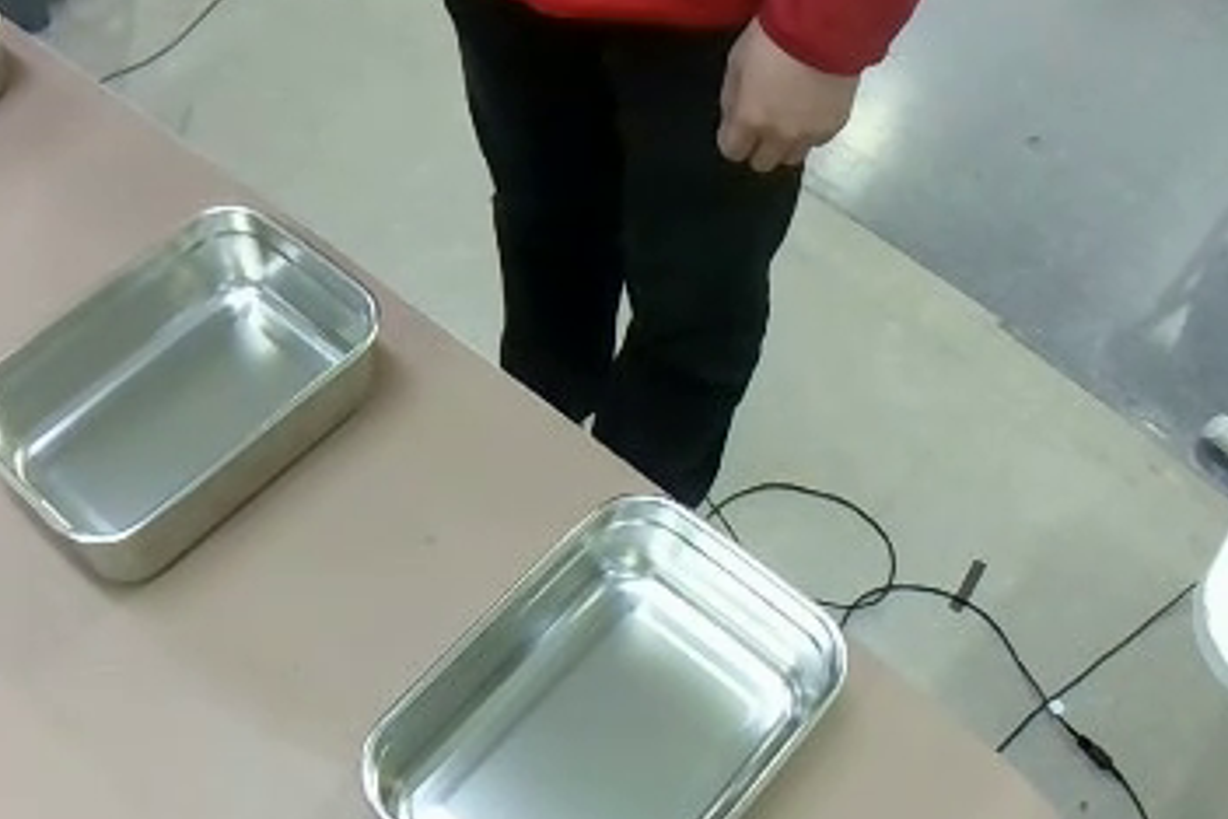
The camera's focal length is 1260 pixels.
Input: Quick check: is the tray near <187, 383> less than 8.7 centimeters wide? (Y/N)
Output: N.
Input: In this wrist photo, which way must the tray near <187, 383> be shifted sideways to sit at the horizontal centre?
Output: right
